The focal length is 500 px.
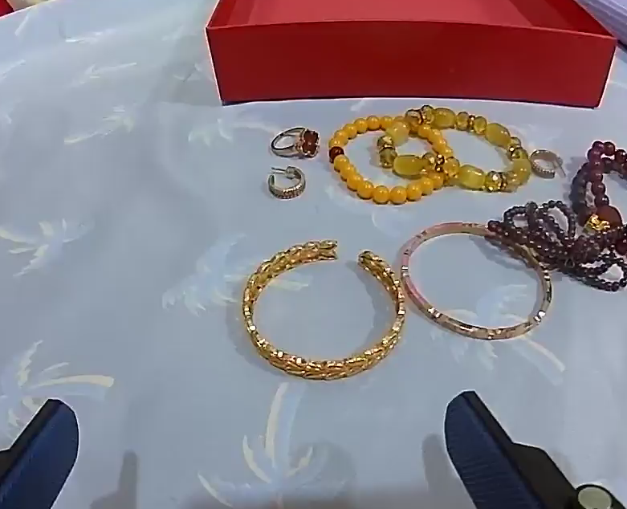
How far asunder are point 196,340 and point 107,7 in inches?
15.28

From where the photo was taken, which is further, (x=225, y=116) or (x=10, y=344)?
(x=225, y=116)

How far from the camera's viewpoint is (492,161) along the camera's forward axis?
0.24 m

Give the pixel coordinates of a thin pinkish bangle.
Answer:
[474,279]

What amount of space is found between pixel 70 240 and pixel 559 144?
0.26 meters

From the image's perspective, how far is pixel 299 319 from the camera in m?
0.18

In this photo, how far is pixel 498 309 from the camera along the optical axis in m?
0.18

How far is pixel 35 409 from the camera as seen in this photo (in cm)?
15.7

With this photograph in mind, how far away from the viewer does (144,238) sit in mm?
214

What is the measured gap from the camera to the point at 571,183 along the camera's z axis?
0.742ft

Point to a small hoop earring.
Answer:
(287,186)

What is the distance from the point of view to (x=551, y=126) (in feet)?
0.85

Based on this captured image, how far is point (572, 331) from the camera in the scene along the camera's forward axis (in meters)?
0.17

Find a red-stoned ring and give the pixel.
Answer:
[295, 137]

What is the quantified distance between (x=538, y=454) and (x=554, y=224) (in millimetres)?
141

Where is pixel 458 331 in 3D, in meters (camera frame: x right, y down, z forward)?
(0.053, 0.028, 0.174)

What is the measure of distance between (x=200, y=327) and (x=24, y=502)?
110mm

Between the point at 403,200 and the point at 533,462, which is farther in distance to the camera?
the point at 403,200

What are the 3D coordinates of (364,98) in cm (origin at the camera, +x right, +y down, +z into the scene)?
(3.1, -9.1, 27.8)

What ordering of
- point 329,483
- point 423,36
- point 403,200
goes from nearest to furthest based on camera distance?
point 329,483, point 403,200, point 423,36
